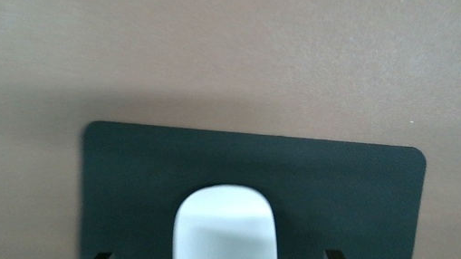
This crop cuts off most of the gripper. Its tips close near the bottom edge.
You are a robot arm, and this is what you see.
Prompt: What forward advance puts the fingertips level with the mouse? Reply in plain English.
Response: Approx. 3.6 cm.

